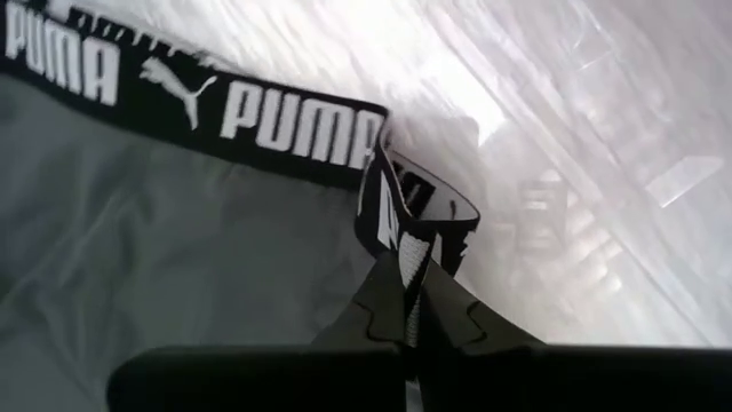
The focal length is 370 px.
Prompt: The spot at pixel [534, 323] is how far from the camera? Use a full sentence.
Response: The distance between the lens and the spot at pixel [534, 323] is 15.9cm.

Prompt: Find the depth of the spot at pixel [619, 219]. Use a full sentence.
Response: The spot at pixel [619, 219] lies at roughly 14.8cm from the camera.

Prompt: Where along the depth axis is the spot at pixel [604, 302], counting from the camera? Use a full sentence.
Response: The camera is separated from the spot at pixel [604, 302] by 15.4cm.

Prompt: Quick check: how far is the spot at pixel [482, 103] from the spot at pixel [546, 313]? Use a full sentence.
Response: In the real scene, the spot at pixel [482, 103] and the spot at pixel [546, 313] are separated by 9.3cm, point to point.

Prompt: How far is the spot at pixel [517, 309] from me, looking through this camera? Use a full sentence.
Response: The spot at pixel [517, 309] appears at a camera distance of 16.0cm.

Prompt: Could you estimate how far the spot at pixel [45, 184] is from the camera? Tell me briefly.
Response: The spot at pixel [45, 184] is at a depth of 18.0cm.

